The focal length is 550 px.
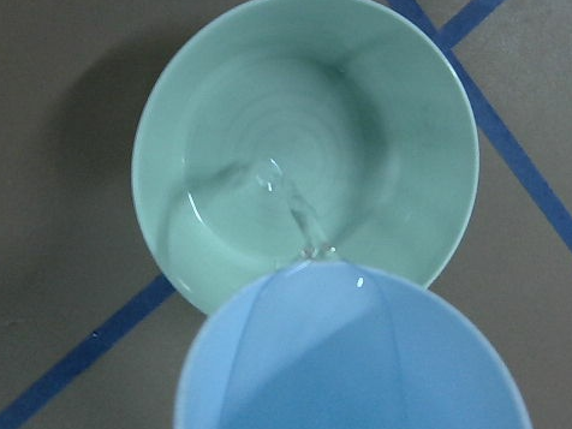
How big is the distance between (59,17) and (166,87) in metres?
0.065

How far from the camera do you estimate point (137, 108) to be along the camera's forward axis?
21.4 cm

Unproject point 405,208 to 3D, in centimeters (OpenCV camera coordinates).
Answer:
(4.7, -0.2, 22.1)

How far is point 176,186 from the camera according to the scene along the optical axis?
211 millimetres

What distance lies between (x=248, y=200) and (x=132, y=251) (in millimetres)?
51

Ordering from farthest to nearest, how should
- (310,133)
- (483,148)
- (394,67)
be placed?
(483,148) → (310,133) → (394,67)

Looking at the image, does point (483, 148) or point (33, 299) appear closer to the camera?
point (33, 299)

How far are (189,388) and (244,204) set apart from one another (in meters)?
0.103

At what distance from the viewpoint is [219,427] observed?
0.492 feet

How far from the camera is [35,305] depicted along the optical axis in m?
0.221

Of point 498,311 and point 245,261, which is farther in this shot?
point 498,311

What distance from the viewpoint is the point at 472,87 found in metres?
0.239

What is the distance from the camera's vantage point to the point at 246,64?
209 millimetres

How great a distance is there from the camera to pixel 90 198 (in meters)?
0.217

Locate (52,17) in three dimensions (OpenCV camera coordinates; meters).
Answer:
(-0.087, -0.074, 0.202)

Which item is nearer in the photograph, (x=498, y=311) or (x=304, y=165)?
(x=304, y=165)

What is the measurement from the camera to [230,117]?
0.215 m

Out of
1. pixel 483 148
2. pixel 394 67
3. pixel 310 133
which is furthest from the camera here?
pixel 483 148

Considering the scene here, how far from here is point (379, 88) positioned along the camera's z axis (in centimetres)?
21.4

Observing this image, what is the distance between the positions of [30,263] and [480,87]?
0.657 ft

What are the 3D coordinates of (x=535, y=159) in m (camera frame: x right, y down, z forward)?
(0.113, -0.025, 0.251)

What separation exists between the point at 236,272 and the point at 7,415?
0.109 metres

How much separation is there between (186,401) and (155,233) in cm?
6.9
